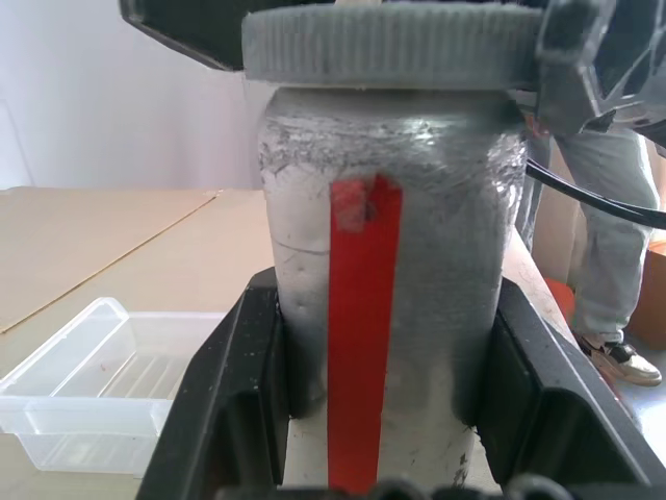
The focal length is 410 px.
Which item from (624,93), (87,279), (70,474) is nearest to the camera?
(624,93)

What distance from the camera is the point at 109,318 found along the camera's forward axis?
0.794ft

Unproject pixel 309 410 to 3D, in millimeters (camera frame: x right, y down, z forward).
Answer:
(-5, 30, 77)

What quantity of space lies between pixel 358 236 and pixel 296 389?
3.5 centimetres

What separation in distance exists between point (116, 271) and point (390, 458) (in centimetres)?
42.1

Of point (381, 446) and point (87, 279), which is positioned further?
point (87, 279)

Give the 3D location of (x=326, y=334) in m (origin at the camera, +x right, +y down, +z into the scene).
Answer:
(-0.002, 0.014, 0.067)

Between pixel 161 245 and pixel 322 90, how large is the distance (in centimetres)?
47.5

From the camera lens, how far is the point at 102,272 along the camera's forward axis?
42.1 centimetres

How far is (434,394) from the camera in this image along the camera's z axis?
7.0cm

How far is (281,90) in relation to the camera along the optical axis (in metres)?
0.06

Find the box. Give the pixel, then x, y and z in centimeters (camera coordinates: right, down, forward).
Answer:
(94, 375), at (-13.6, 7.1, 22.7)

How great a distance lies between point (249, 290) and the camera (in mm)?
78

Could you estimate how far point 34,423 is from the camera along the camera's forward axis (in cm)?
17.6

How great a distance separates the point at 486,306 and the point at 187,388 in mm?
48

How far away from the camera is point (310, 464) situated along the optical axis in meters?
0.08

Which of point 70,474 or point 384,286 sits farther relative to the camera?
point 70,474

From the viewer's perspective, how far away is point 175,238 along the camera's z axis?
0.51m

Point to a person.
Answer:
(608,258)

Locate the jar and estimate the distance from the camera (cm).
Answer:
(386, 303), 6.2 cm
